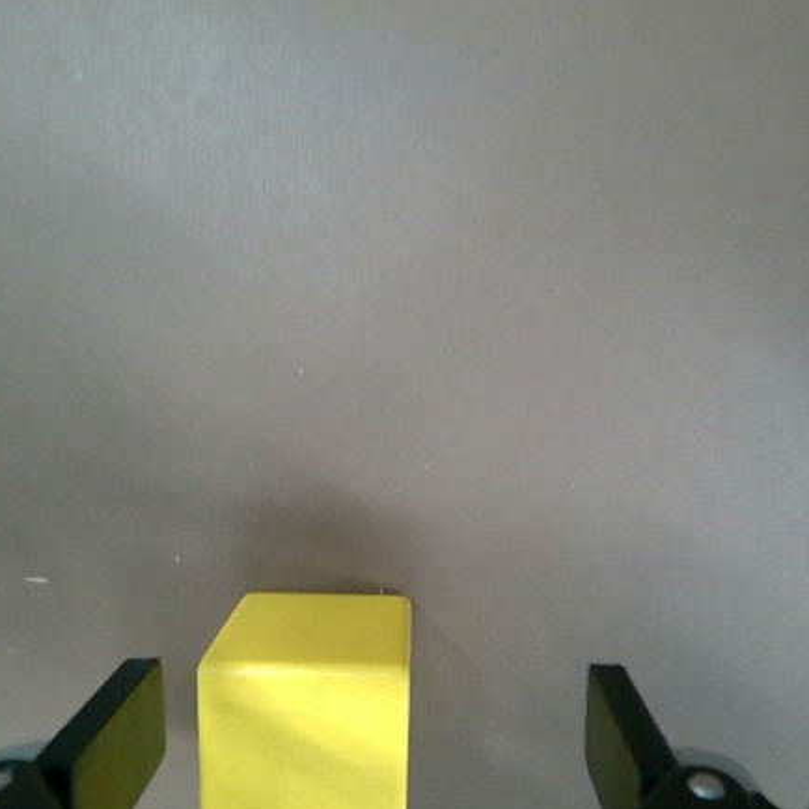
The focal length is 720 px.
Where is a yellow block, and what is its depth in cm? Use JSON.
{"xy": [304, 724], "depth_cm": 16.4}
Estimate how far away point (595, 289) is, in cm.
20.4
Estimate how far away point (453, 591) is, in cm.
21.1
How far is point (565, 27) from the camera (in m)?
0.198
